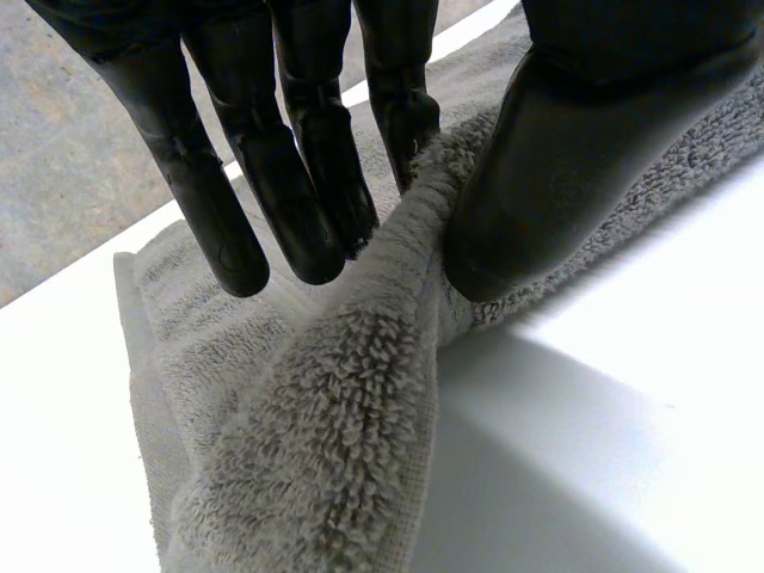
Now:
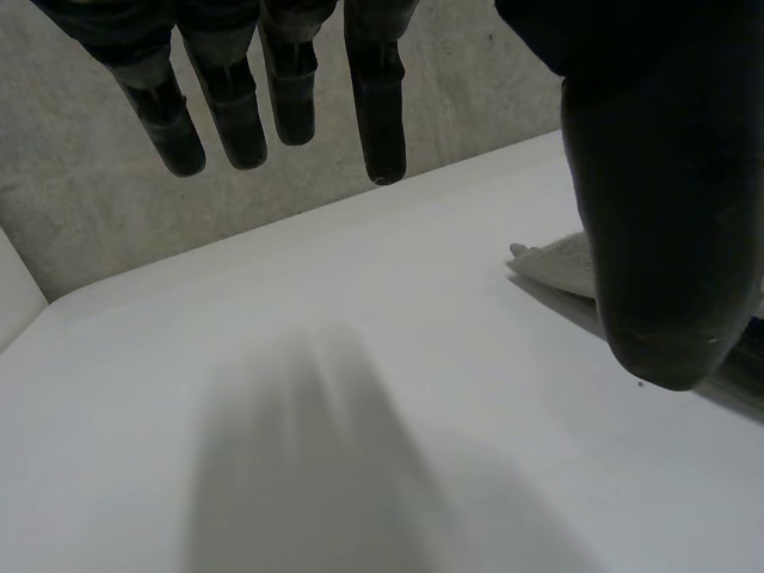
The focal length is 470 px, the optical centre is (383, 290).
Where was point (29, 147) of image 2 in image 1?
out of view
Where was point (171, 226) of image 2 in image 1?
[59, 231]
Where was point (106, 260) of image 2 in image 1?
out of view
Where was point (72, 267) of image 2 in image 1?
out of view
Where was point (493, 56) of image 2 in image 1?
out of view
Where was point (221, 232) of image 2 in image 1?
[119, 224]
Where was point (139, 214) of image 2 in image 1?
[15, 227]
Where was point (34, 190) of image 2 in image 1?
out of view
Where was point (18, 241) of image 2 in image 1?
out of view
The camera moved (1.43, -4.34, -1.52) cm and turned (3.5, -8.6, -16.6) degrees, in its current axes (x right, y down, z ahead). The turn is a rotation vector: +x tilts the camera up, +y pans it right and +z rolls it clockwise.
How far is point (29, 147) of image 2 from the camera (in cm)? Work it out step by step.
In image 1: out of view, so can't triangulate
Depth by eye: about 53.6 cm
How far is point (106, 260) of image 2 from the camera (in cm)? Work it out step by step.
In image 1: out of view, so can't triangulate
Depth by eye: about 59.9 cm
